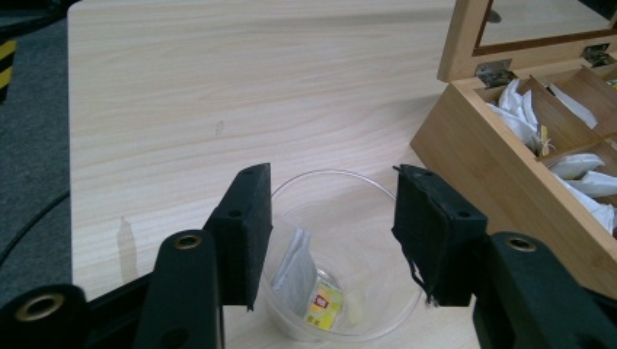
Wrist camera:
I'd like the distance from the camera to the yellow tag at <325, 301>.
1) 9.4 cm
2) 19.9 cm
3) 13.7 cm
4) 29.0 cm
2
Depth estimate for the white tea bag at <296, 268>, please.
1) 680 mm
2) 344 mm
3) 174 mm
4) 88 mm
3
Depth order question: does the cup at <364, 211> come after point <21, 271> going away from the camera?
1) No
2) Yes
1
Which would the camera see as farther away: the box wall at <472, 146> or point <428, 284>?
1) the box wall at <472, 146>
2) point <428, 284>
1
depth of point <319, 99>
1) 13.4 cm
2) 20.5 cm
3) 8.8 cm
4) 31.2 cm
4
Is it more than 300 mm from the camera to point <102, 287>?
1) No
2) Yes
1
